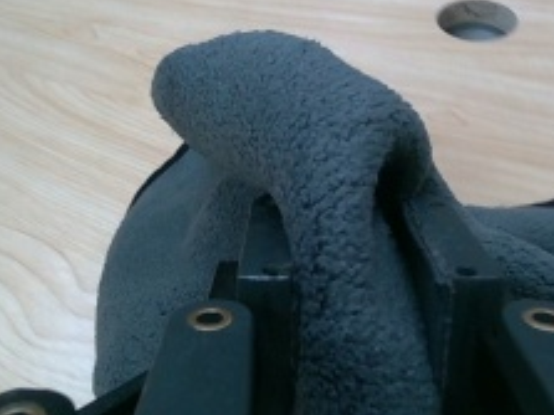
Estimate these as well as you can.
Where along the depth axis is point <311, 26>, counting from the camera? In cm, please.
35.5 cm
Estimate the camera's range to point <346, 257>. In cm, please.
8.0 cm
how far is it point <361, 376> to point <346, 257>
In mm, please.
17 mm
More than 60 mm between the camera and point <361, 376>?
yes
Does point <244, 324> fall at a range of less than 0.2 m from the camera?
yes
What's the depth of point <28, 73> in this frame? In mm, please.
360 mm
